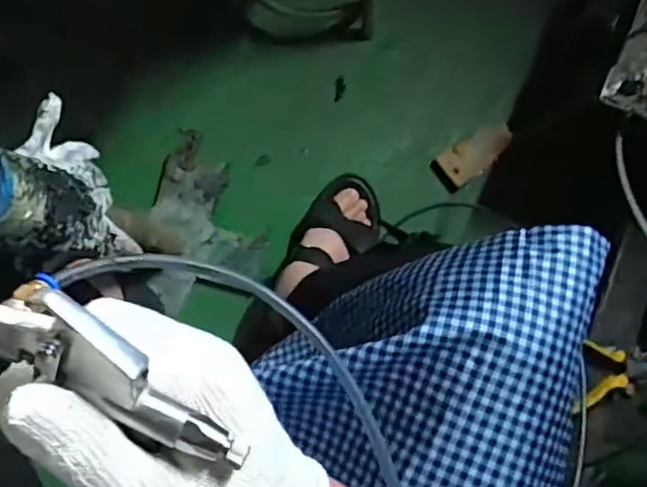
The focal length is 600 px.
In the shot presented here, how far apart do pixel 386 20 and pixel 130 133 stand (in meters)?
0.42

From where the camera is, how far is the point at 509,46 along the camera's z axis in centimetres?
89.8

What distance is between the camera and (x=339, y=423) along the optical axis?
44.5cm

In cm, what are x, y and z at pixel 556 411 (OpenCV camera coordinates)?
(15.8, 11.4, 40.4)

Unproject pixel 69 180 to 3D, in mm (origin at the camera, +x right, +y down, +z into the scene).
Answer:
(-171, -42, 405)

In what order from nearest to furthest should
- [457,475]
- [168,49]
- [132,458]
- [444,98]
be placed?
[132,458] < [457,475] < [444,98] < [168,49]

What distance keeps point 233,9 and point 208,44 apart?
6.4 centimetres

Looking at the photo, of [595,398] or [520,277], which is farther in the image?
[595,398]

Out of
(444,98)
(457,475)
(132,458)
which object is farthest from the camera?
(444,98)

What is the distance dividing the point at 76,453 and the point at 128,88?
2.778 feet

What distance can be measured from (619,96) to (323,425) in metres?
0.52

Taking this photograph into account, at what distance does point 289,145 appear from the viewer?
917mm

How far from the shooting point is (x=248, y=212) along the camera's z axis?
2.920 feet

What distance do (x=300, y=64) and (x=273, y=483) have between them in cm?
77.8

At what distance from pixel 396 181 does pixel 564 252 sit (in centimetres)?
50.1

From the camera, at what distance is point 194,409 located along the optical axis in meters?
0.21

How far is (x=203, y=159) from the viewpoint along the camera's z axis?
891 millimetres

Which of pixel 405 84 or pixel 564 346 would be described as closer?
pixel 564 346

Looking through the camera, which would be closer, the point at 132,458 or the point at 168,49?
the point at 132,458

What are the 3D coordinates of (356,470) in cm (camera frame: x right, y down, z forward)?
(2.4, 16.2, 42.7)

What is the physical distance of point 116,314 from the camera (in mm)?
233

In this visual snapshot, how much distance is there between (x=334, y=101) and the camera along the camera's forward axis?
92.5 cm

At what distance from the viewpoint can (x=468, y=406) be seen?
15.50 inches
